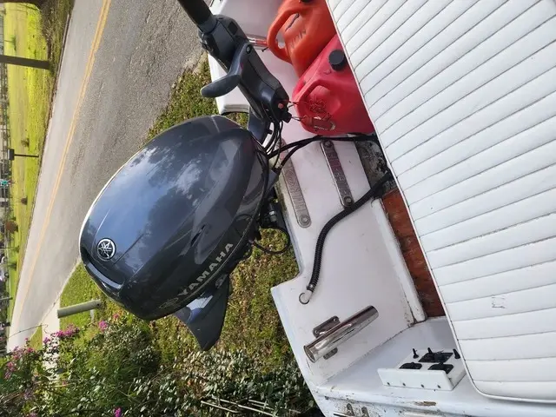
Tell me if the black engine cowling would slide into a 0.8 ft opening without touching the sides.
No
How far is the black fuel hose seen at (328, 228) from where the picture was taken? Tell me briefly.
About 6.1 ft.
